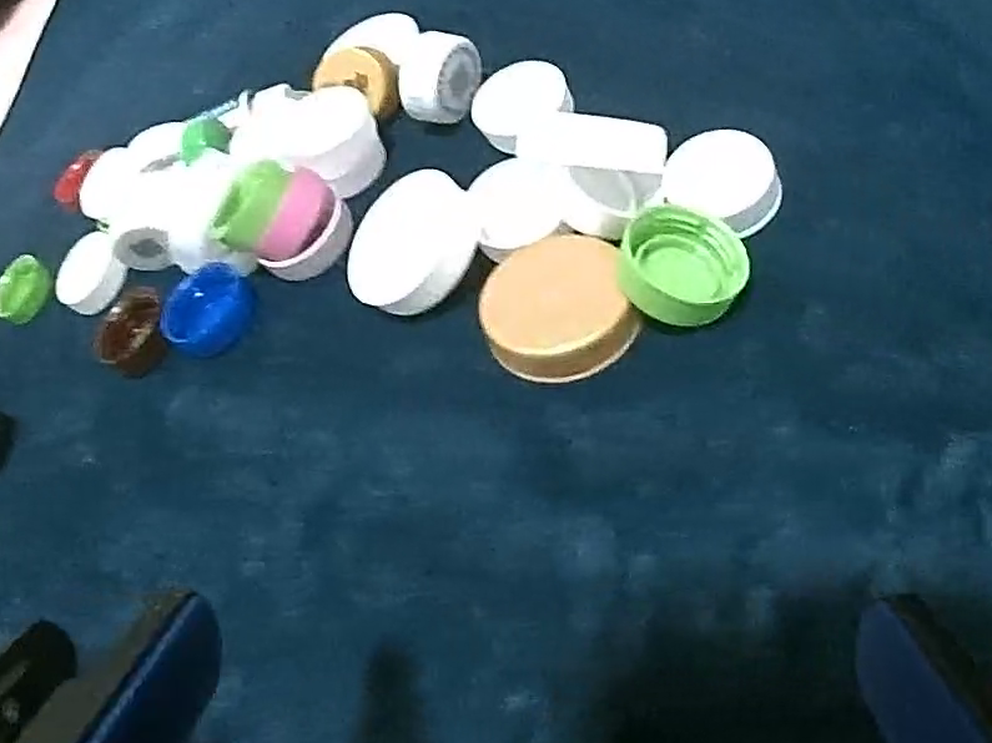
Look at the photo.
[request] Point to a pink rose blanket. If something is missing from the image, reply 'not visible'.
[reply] not visible
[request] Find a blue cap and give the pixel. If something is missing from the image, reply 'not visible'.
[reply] <210, 309>
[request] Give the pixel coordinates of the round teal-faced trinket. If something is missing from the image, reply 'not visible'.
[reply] not visible
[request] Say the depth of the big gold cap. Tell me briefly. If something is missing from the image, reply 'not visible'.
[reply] About 0.169 meters from the camera.
